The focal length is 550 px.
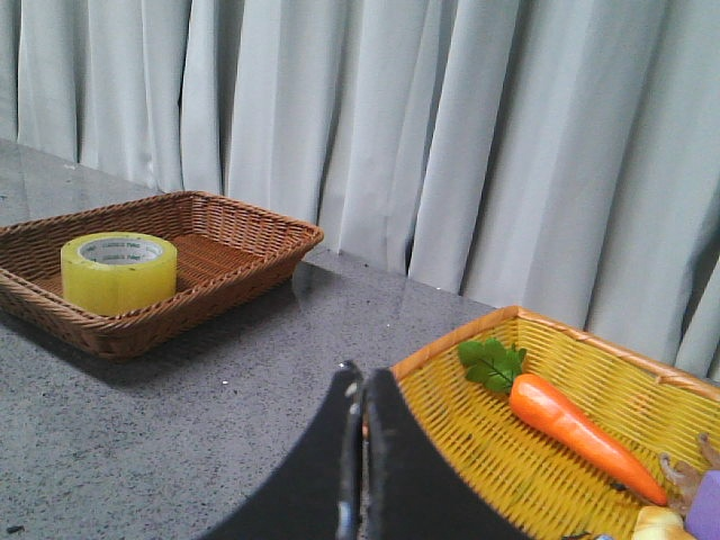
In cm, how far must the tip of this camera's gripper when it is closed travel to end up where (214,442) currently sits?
35.0

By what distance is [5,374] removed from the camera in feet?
1.53

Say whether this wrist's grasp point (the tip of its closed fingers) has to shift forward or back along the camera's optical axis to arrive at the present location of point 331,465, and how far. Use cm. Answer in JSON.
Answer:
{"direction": "back", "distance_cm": 4.0}

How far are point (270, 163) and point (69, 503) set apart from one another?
0.57 meters

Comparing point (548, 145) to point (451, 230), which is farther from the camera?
point (451, 230)

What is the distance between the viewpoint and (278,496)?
7.0 cm

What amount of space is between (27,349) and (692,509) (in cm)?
55.4

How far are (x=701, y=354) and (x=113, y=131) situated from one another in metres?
0.97

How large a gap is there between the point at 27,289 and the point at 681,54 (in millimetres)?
671

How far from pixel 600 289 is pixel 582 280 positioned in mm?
30

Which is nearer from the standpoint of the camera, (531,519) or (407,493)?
(407,493)

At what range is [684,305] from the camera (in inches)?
25.56

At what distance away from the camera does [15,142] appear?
1.16m

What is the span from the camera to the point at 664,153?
61.0cm

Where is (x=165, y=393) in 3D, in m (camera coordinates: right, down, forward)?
(-0.170, 0.115, 0.474)

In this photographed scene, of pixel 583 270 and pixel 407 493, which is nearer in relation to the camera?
pixel 407 493

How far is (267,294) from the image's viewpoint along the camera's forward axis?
26.52 inches

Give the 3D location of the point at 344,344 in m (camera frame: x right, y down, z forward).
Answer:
(-0.021, 0.093, 0.592)

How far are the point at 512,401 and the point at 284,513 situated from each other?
457 mm

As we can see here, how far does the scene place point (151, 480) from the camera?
385 millimetres

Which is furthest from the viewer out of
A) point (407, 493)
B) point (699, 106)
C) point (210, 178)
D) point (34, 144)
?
point (34, 144)

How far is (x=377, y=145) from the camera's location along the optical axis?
733 mm

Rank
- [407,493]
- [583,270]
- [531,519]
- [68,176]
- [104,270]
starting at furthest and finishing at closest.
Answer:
[68,176] → [583,270] → [104,270] → [531,519] → [407,493]

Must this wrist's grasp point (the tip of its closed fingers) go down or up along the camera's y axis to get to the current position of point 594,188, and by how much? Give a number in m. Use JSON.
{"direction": "up", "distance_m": 0.113}

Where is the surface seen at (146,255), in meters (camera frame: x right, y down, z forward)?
(-0.233, -0.003, 0.593)

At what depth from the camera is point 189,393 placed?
0.48 m

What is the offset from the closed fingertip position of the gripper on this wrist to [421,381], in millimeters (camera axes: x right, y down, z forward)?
(47, 71, 342)
